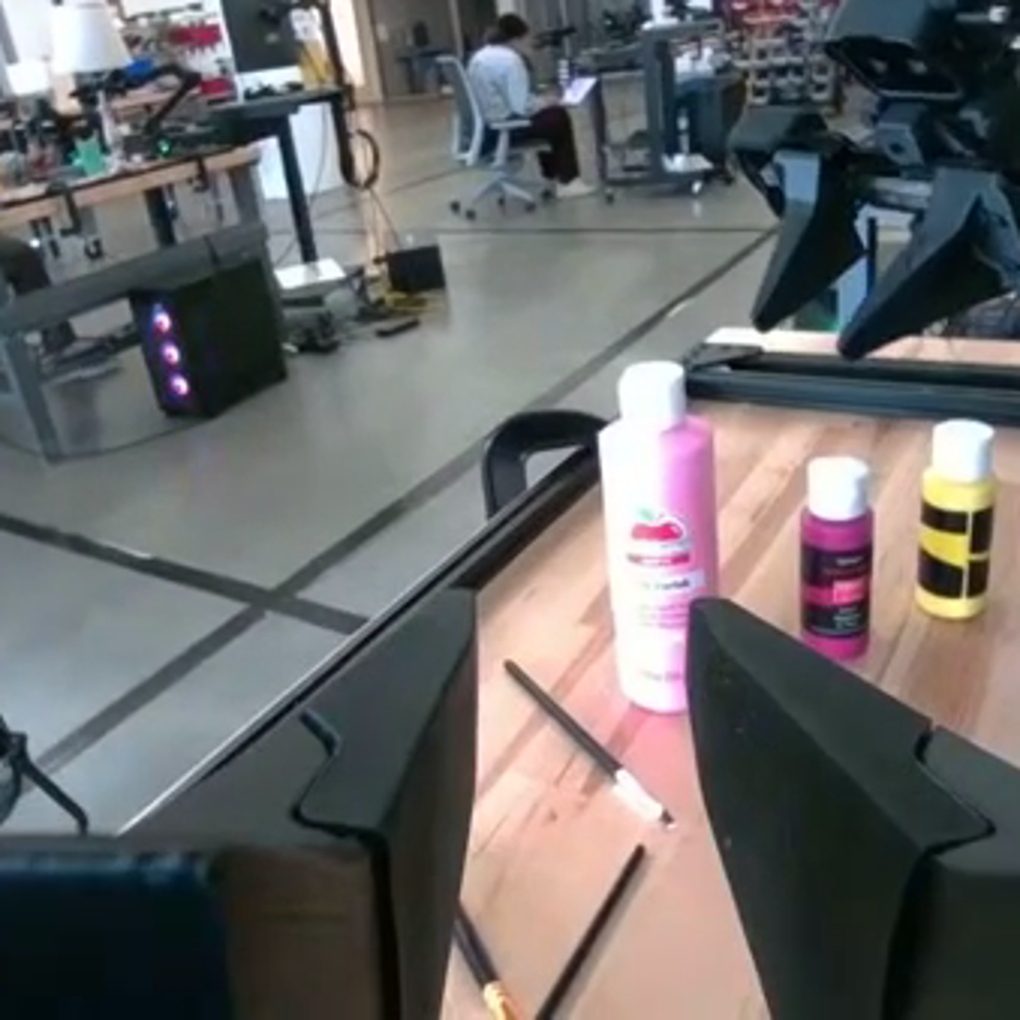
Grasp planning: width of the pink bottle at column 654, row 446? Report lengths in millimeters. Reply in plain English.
To fit around the pink bottle at column 654, row 446, the fingers should spread 48 mm.
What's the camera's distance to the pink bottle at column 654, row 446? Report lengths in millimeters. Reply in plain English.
Relative to the camera, the pink bottle at column 654, row 446 sits at a depth of 410 mm.
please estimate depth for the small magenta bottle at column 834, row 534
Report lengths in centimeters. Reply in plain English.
The camera sees the small magenta bottle at column 834, row 534 at a depth of 45.2 cm.
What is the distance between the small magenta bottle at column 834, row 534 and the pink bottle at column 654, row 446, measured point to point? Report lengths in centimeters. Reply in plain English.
The direct distance between the small magenta bottle at column 834, row 534 and the pink bottle at column 654, row 446 works out to 10.7 cm.
